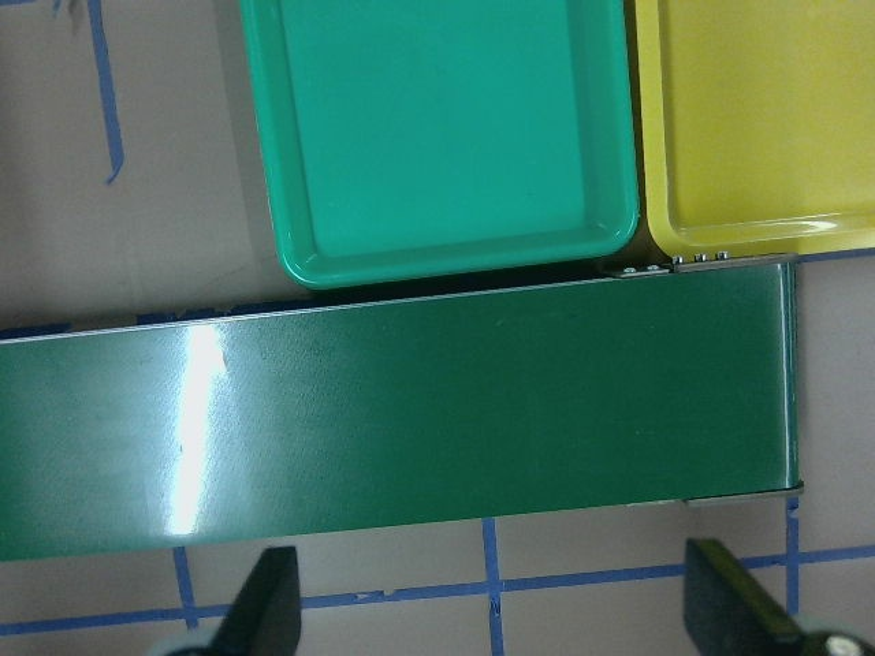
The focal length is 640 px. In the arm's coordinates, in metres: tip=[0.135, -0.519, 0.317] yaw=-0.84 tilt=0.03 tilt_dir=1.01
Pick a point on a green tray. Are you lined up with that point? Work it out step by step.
Green tray: pixel (447, 135)
Spot straight below the gripper: (463, 385)
Gap right in the picture ≈ -0.007 m
Gap up in the picture ≈ 0.170 m
Picture right, in the arm's axes = (cos(yaw), sin(yaw)) = (cos(-0.84), sin(-0.84)) = (0.667, -0.745)
Picture up, in the arm's axes = (-sin(yaw), cos(yaw)) = (0.745, 0.667)
Move = gap right * picture right + gap up * picture up = -0.007 * (0.667, -0.745) + 0.170 * (0.745, 0.667) = (0.122, 0.119) m
New position = tip + move = (0.135, -0.519) + (0.122, 0.119) = (0.257, -0.400) m
Length of the move = sqrt(0.122^2 + 0.119^2) = 0.170 m
Lined up (within 0.02 m)? 0.170 >= 0.02, so no
